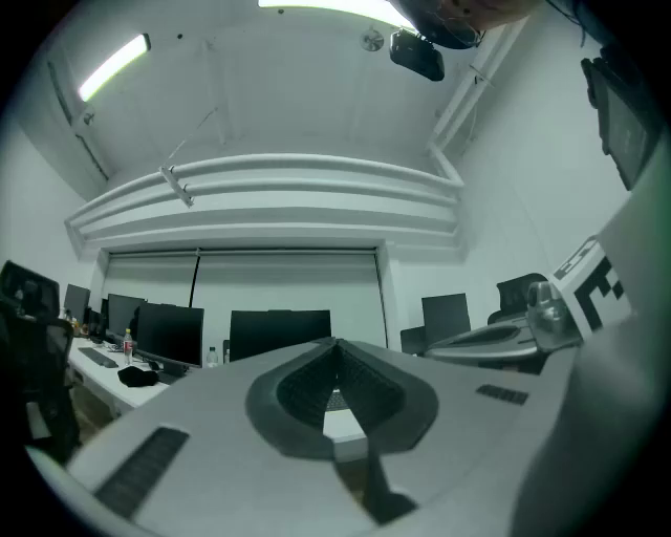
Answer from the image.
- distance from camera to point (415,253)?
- I'd estimate 1.40 m.
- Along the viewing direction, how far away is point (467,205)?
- Maybe 1.42 m.
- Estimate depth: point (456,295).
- Maybe 1.13 m.
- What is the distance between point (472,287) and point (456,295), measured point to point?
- approx 0.50 m
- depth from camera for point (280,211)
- That's 1.23 m.
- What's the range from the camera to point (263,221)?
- The camera is 1.27 m from point (263,221).
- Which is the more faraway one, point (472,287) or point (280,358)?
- Point (472,287) is further.
